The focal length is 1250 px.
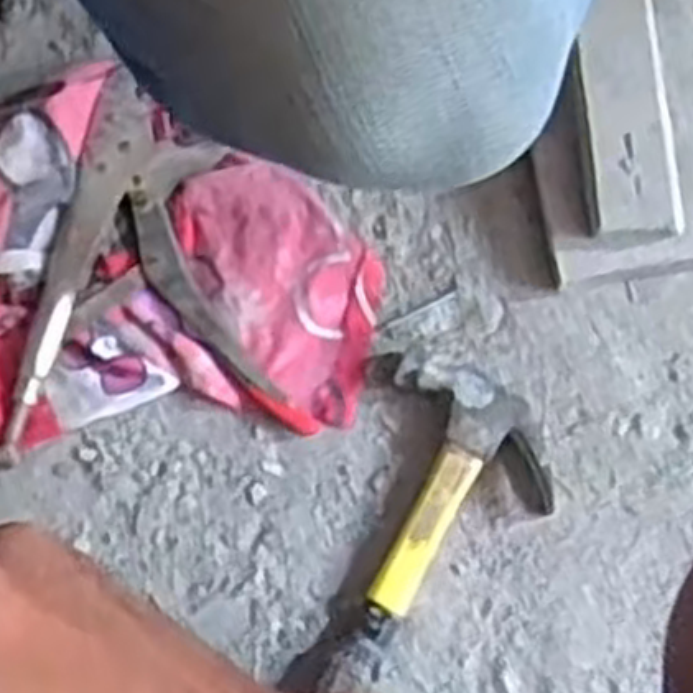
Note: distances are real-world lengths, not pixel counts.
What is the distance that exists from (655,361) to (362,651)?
205mm

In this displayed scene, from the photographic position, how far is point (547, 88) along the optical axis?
1.163 feet

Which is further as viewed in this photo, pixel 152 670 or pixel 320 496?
pixel 320 496

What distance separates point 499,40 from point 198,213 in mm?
352

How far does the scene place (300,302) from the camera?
0.640 meters

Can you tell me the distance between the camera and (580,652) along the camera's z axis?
23.57 inches

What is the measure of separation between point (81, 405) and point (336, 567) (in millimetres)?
154

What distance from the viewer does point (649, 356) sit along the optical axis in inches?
24.98

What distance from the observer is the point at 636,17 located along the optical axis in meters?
0.617

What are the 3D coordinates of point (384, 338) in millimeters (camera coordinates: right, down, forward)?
(20, -4, 643)

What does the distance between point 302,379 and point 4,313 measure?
0.159 meters

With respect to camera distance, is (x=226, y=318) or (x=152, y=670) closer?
(x=152, y=670)

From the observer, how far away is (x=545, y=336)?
2.095 ft

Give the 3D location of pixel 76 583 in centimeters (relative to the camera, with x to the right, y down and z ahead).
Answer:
(-5.8, 5.1, 27.2)

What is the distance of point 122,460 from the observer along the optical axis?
25.16 inches

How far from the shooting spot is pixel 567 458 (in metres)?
0.626

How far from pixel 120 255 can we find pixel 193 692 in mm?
418

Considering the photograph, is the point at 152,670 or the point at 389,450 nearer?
the point at 152,670

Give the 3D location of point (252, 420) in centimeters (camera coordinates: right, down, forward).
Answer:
(-4.8, 3.7, 64.0)

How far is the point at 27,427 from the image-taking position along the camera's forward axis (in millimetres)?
644
